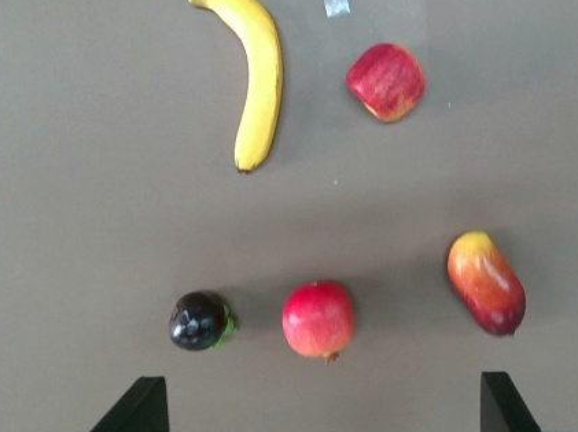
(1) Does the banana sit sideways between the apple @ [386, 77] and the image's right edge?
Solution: No.
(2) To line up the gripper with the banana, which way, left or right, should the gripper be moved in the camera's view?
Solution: Left.
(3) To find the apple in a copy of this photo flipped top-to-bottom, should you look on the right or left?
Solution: Right.
